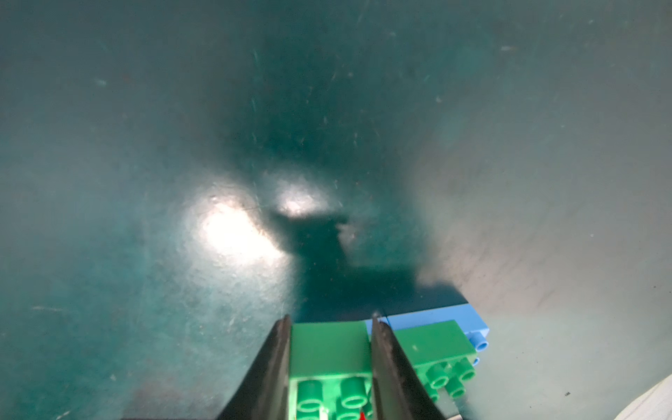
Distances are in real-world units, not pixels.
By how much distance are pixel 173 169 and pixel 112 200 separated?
0.025m

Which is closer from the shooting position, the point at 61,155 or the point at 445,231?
the point at 61,155

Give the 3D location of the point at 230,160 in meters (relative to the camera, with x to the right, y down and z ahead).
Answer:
(-0.038, -0.015, 0.088)

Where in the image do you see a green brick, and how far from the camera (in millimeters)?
(329,349), 93 millimeters

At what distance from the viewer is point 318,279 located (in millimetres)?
124

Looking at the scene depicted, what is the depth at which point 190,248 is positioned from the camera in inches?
3.98

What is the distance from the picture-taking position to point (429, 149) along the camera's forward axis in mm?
104

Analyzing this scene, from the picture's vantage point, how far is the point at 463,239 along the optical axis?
5.29 inches

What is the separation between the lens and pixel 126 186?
0.277 feet

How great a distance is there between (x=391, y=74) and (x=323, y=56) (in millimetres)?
26

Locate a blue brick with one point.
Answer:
[439, 316]

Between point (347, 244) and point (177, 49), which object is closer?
point (177, 49)

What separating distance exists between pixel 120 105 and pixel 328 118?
66mm

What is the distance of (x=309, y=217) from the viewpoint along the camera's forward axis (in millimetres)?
106

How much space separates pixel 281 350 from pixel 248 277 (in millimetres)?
44

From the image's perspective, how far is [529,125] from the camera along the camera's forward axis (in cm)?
10.9

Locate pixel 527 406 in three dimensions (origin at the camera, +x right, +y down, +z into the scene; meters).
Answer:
(0.248, 0.242, 0.300)

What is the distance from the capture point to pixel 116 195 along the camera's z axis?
8.5cm
